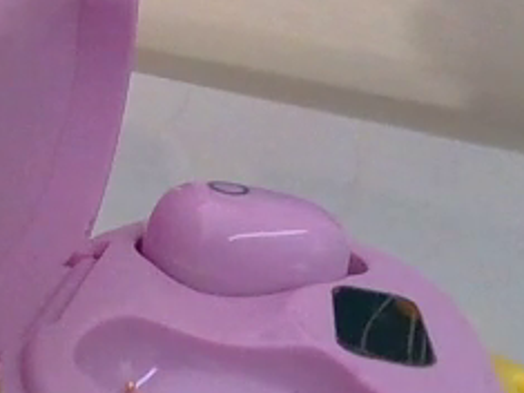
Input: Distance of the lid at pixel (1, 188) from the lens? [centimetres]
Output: 7.9 centimetres
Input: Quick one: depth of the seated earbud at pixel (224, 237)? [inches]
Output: 3.3 inches
